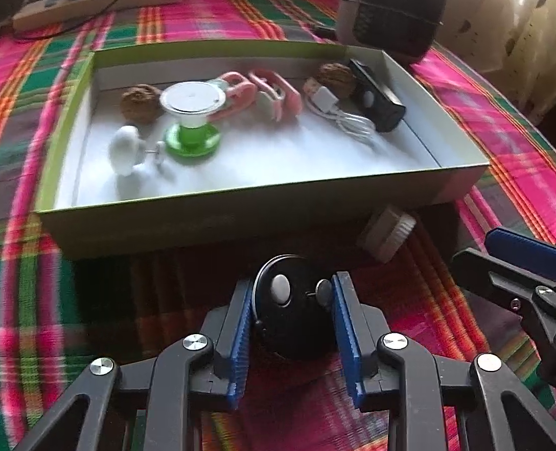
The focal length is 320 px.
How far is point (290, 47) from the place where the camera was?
216 mm

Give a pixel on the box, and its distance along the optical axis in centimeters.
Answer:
[243, 207], 12.5 centimeters

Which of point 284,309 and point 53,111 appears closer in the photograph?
point 284,309

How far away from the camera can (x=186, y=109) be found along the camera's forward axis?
0.145 metres

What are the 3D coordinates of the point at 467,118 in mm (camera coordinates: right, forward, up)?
(199, 273, 109)

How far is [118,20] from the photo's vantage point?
28.5 cm

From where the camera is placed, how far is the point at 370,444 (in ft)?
0.337

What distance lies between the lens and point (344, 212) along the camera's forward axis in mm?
154

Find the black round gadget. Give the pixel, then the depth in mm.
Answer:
(291,317), 106 mm

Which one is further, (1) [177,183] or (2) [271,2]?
(2) [271,2]

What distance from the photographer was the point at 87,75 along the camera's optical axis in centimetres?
16.0

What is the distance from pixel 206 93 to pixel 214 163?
39 mm

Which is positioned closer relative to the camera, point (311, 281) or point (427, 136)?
point (311, 281)

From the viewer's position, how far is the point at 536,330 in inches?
3.30

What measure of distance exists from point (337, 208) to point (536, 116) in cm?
89.0

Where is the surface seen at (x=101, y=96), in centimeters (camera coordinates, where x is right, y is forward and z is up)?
(-13.2, 19.1, 9.2)

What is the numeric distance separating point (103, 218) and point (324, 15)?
435 millimetres

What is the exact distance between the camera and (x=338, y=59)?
0.234 meters

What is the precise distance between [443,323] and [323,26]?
1.147ft
